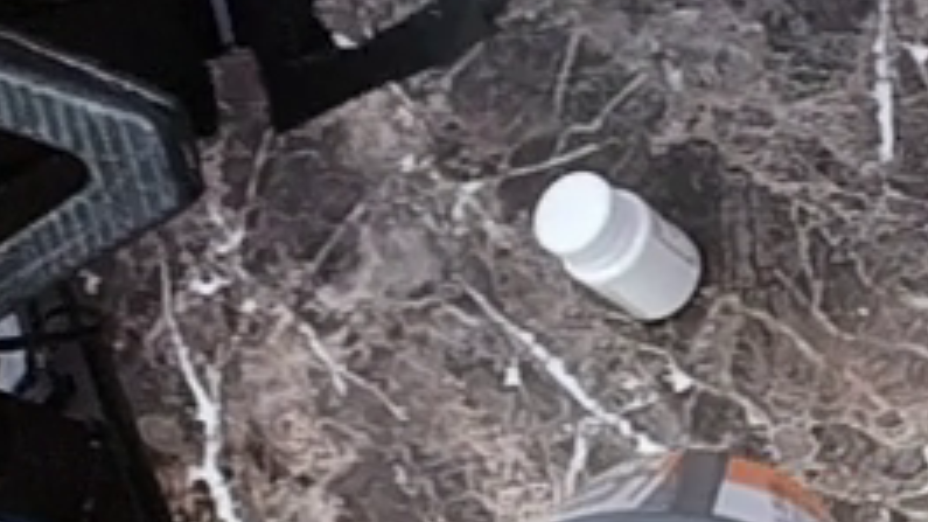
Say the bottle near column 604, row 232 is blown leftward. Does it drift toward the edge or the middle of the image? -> the middle
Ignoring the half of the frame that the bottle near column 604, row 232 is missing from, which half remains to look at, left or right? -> right
